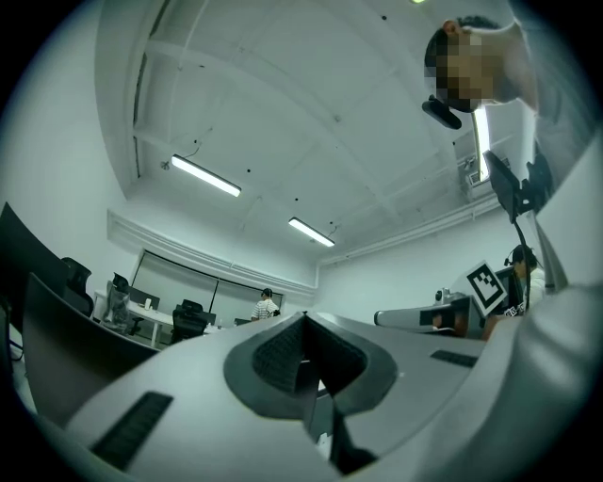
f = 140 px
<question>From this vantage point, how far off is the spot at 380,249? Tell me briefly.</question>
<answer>Looks like 3.12 m.</answer>
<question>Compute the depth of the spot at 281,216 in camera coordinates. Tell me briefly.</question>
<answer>The spot at 281,216 sits about 3.15 m away.</answer>
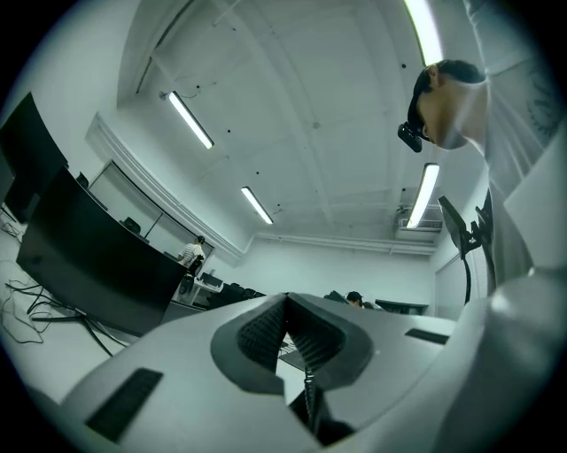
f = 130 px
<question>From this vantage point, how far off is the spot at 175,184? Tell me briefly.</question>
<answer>Looks like 2.52 m.</answer>
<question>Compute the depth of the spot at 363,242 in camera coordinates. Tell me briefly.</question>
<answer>The spot at 363,242 sits about 2.69 m away.</answer>
